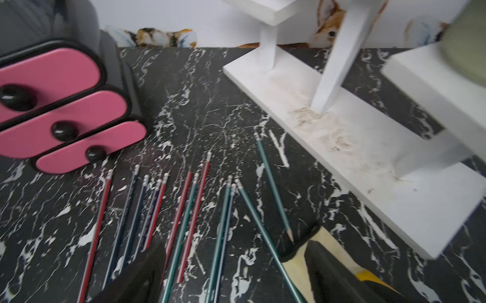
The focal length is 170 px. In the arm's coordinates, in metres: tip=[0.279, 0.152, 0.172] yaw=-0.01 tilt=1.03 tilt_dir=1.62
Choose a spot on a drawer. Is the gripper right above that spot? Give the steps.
Drawer: pixel (67, 107)
Going straight down, the gripper lands at: (249, 261)
Error right in the picture: about -0.247 m
Error up in the picture: about 0.173 m
Picture right, in the arm's axes = (cos(yaw), sin(yaw)) = (cos(-0.01), sin(-0.01)) = (1.000, -0.010)
Picture up, in the arm's axes = (-sin(yaw), cos(yaw)) = (0.010, 1.000)
Move = error right * picture right + error up * picture up = -0.247 * (1.000, -0.010) + 0.173 * (0.010, 1.000) = (-0.245, 0.175) m
New position = tip + move = (0.279, 0.152) + (-0.245, 0.175) = (0.034, 0.327) m
Distance to move = sqrt((-0.245)^2 + 0.175^2) = 0.301 m
Lined up (within 0.02 m)? 0.301 >= 0.02, so no
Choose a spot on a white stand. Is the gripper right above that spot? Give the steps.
White stand: pixel (341, 147)
Going straight down, the gripper lands at: (249, 261)
Error right in the picture: about 0.160 m
Error up in the picture: about 0.153 m
Picture right, in the arm's axes = (cos(yaw), sin(yaw)) = (cos(-0.01), sin(-0.01)) = (1.000, -0.010)
Picture up, in the arm's axes = (-sin(yaw), cos(yaw)) = (0.010, 1.000)
Move = error right * picture right + error up * picture up = 0.160 * (1.000, -0.010) + 0.153 * (0.010, 1.000) = (0.162, 0.151) m
New position = tip + move = (0.279, 0.152) + (0.162, 0.151) = (0.441, 0.303) m
Distance to move = sqrt(0.162^2 + 0.151^2) = 0.221 m
Lined up (within 0.02 m)? 0.221 >= 0.02, so no
